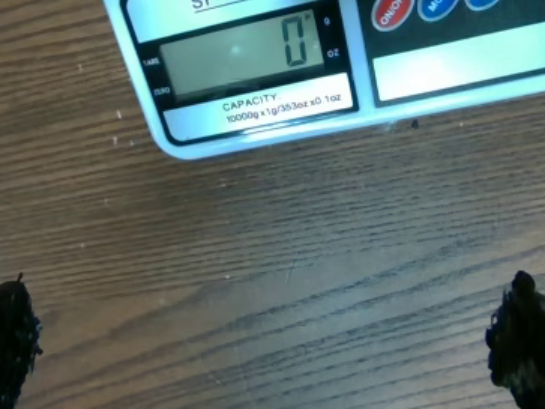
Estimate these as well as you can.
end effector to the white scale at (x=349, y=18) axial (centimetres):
8.4
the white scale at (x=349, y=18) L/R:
right
